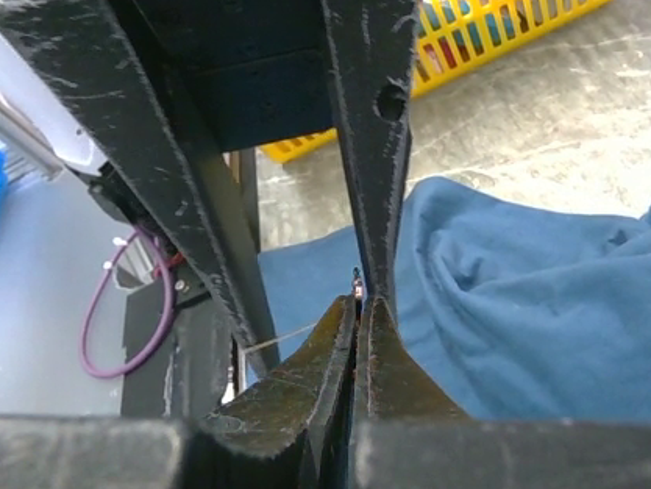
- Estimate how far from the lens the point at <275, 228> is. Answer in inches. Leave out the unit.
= 24.1
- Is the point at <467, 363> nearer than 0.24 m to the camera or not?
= no
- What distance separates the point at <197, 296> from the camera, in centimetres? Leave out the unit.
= 60.1
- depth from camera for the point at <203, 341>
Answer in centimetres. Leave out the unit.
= 56.8
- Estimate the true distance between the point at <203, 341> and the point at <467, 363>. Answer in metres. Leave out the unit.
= 0.266
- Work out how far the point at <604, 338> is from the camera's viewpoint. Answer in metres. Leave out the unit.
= 0.302
